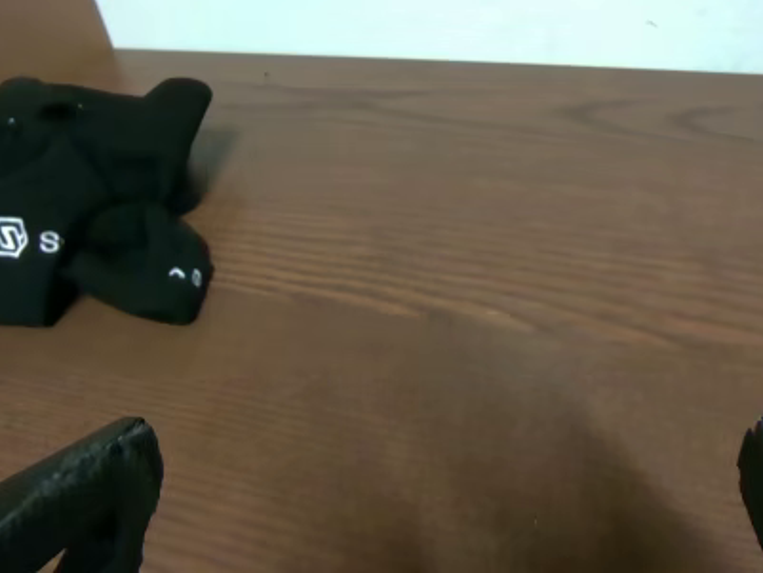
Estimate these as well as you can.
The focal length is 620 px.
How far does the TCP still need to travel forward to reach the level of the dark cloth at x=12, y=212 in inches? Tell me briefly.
About 9.5 in.
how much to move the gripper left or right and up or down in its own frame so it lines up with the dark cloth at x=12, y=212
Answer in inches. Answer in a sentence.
Move 9.7 in to the left and 2.7 in down.
